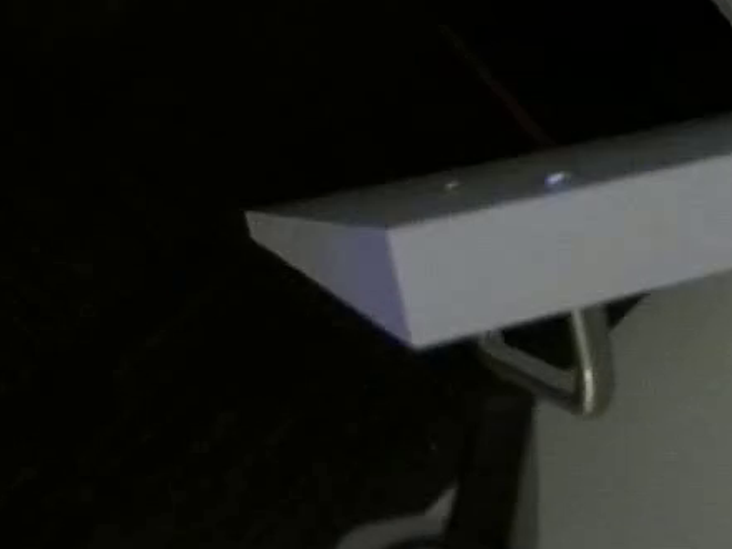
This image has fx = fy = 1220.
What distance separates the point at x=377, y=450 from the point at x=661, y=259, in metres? approx. 0.996 metres
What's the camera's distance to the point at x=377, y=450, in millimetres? approx. 1161 millimetres
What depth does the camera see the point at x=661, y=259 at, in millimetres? approx. 179 millimetres
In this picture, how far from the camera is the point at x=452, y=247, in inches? approx. 6.9 inches
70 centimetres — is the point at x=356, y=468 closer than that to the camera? no
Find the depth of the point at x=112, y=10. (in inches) approx. 43.2 inches
